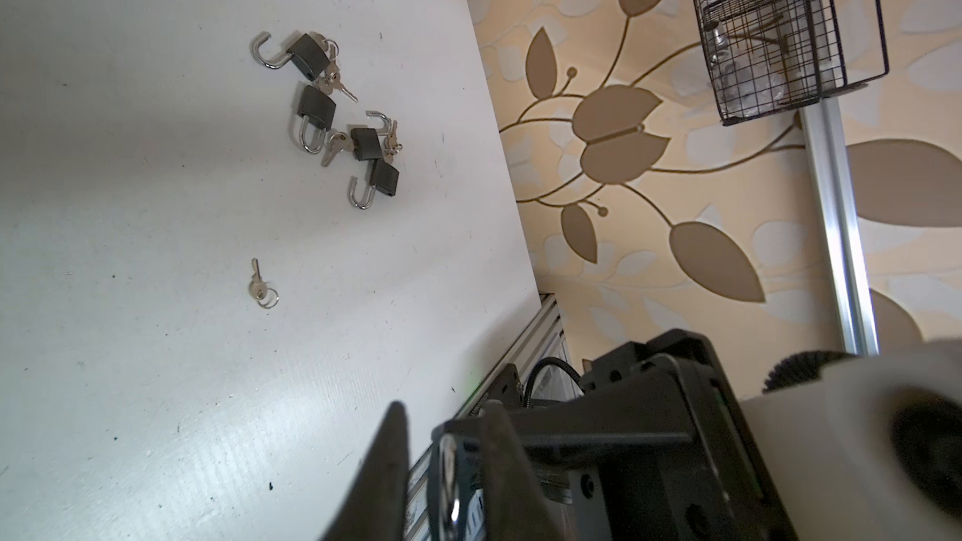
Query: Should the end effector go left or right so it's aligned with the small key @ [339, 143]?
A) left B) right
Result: A)
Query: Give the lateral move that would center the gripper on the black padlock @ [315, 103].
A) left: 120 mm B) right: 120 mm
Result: A)
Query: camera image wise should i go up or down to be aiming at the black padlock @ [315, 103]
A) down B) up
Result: B)
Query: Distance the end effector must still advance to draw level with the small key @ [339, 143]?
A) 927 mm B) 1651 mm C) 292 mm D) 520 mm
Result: C)
